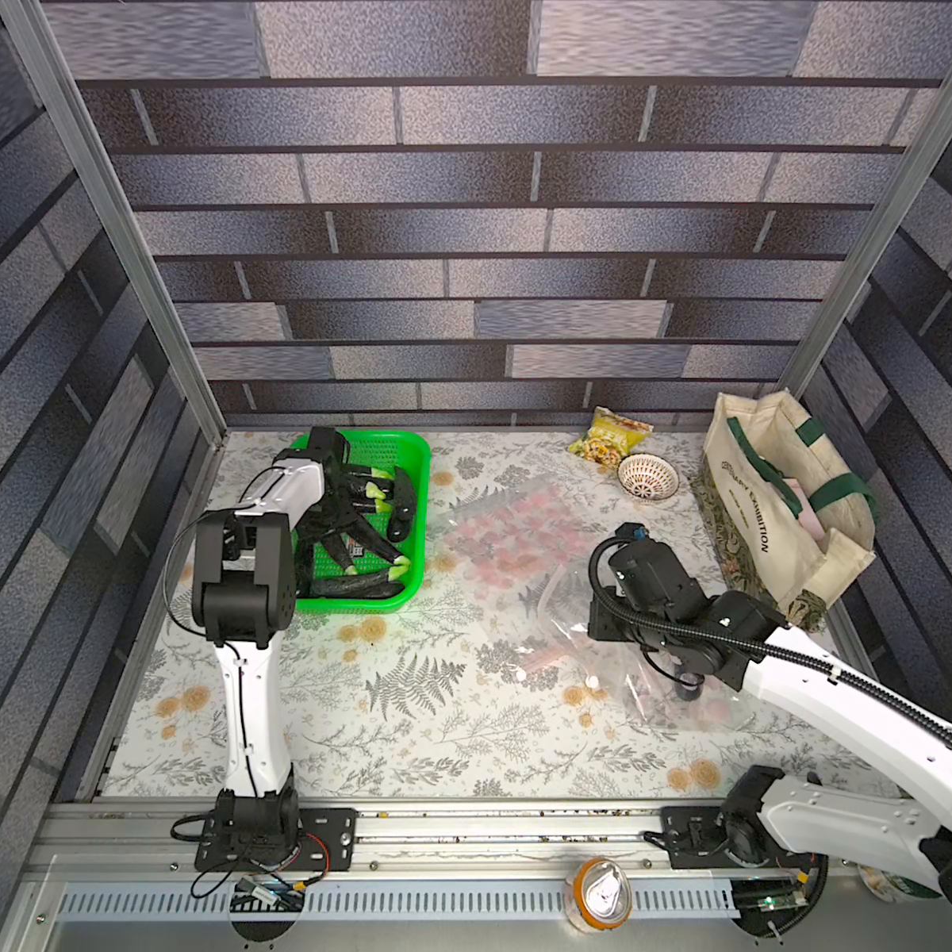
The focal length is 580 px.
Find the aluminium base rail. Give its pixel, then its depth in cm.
(473, 879), 74.3 cm
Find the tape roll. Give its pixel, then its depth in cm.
(598, 893), 62.3 cm
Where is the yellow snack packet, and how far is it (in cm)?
(610, 437), 116.2 cm
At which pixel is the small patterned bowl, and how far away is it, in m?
(646, 474), 1.133 m
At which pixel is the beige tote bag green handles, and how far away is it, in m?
(806, 519), 0.911 m
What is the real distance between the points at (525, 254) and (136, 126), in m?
0.60
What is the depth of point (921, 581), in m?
0.85
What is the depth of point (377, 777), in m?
0.81
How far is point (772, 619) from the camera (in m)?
0.54
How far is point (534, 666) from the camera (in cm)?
90.6
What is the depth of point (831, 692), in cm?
48.5
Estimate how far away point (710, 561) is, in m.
1.03
